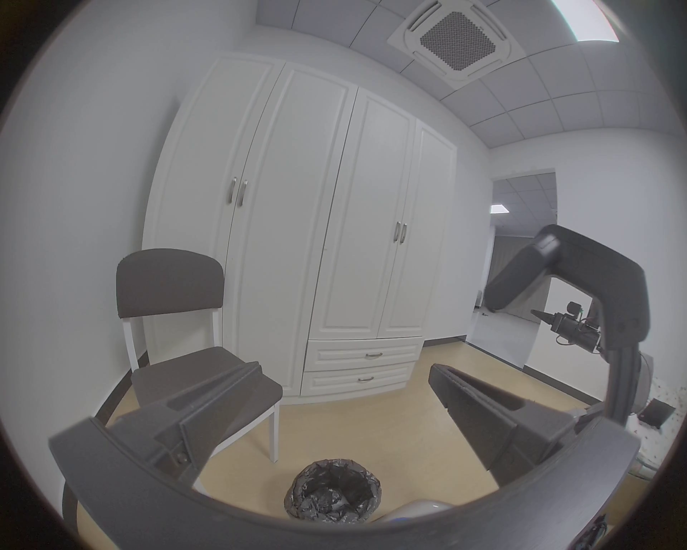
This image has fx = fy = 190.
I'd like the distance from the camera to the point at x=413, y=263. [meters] Somewhere near 1.035m.
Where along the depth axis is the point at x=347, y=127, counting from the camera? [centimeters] 75.3cm from the camera.
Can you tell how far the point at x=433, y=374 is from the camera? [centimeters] That's 8.3cm.
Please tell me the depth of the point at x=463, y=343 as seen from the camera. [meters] That's 2.295m.
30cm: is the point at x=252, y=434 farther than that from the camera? Yes
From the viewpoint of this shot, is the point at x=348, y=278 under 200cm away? Yes
